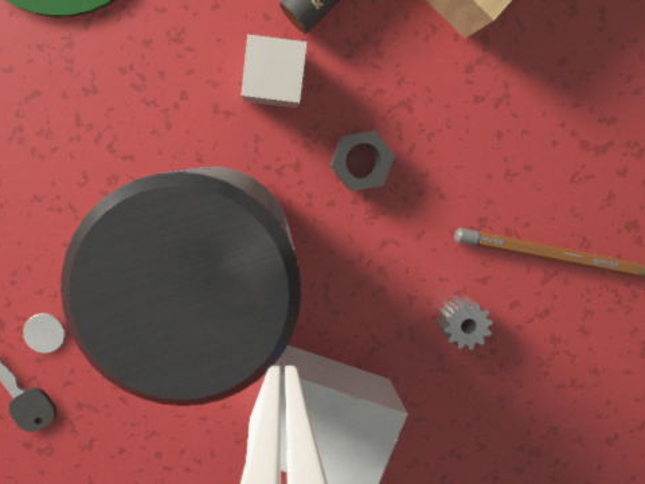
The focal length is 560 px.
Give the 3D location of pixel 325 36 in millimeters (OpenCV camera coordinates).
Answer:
(1, -97, 265)

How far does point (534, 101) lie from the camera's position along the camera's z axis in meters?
0.28

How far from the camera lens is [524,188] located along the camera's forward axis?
284 millimetres

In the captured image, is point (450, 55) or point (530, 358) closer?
point (450, 55)

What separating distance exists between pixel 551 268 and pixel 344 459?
141mm

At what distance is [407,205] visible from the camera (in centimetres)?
28.0

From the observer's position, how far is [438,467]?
303mm

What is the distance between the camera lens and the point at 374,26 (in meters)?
0.27

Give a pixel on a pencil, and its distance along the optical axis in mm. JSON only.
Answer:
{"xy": [551, 253], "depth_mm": 283}

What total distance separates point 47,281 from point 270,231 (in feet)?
0.53

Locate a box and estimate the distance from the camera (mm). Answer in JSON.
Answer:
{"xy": [341, 416], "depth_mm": 249}

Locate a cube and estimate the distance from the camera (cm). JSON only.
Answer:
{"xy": [273, 70], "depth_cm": 24.0}

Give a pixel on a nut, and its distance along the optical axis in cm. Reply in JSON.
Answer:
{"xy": [379, 166], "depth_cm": 26.4}

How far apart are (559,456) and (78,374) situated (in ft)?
0.84

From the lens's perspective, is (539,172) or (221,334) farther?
(539,172)

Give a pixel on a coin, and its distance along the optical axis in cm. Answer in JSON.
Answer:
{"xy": [43, 332], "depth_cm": 27.1}

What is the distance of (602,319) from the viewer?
0.979 feet

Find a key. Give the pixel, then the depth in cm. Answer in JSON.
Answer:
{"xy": [23, 398], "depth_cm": 27.4}

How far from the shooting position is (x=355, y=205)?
278 mm

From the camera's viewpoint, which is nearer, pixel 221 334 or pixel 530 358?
pixel 221 334

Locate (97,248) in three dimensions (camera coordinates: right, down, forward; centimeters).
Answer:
(-6.7, 0.2, 16.2)

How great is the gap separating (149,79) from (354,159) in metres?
0.10

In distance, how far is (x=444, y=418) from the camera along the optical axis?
11.77 inches
